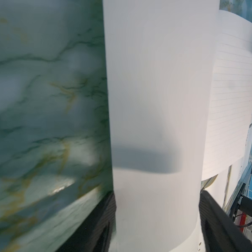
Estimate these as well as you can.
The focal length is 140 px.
From where the picture was taken, point (64, 201) is about 3.8 inches away.
Point (236, 154) sits 10.4 inches from the camera.
The z-distance from the camera to point (89, 84) is 3.4 inches.
Relative to the camera, point (11, 147) sits at a depth of 3.0 inches.
Measured in 3D, the distance from point (49, 94) to point (229, 156) is 12.1 inches.
Seen from the camera, point (229, 156) lies at a depth of 9.8 inches.
The photo places point (41, 96) at a depth of 3.0 inches.
